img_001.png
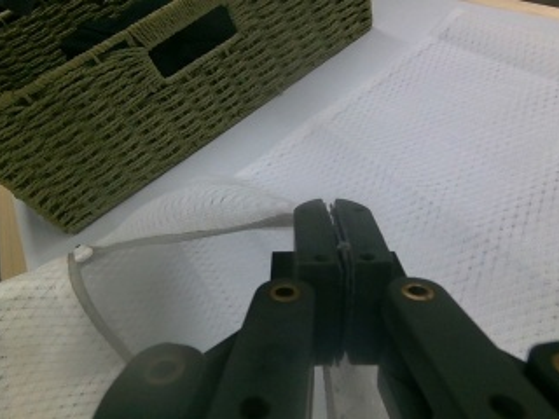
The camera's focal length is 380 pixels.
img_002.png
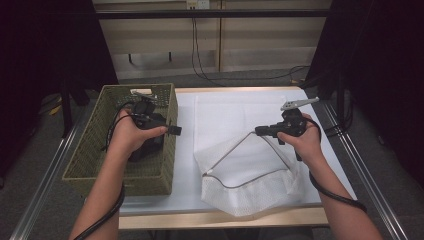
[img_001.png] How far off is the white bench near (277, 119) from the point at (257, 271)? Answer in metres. 0.164 m
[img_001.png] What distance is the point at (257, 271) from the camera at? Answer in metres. 0.263 m
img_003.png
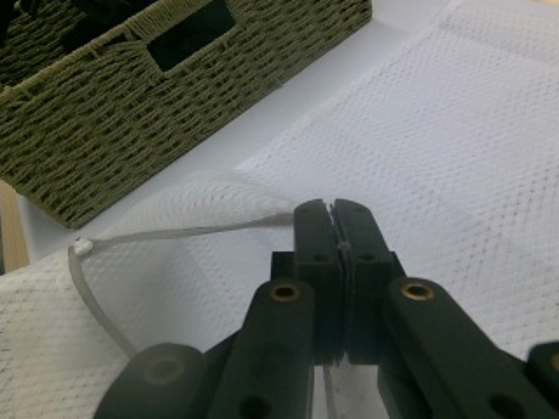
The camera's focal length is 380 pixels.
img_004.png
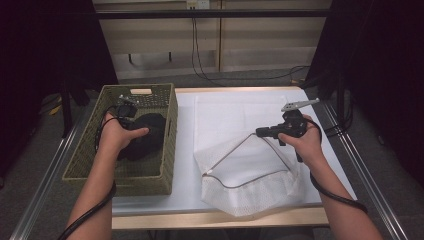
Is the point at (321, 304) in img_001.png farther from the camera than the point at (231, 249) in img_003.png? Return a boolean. false
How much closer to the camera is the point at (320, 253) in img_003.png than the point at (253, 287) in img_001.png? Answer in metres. 0.170 m
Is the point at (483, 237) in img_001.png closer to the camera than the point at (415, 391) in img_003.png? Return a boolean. false
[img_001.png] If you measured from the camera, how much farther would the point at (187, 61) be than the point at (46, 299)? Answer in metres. 0.150 m
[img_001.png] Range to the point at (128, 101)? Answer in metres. 0.318 m
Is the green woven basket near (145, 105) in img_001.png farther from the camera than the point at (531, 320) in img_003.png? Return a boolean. true
